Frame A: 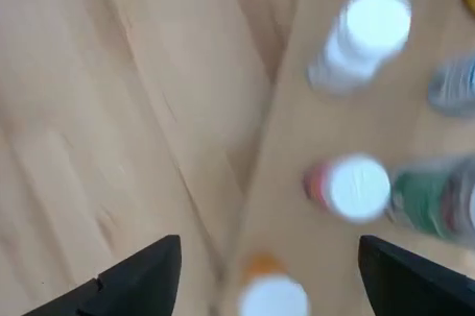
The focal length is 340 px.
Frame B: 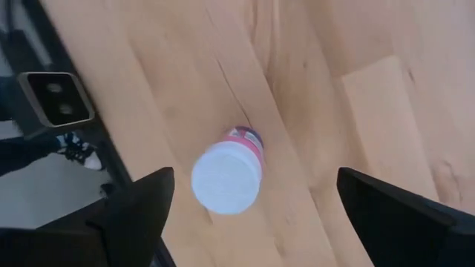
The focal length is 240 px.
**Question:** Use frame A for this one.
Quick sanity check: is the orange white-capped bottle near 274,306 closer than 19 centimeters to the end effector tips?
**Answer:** yes

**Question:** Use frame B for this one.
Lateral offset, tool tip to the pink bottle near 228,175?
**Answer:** With respect to the gripper tips, the lateral displacement of the pink bottle near 228,175 is 1.4 centimeters left.

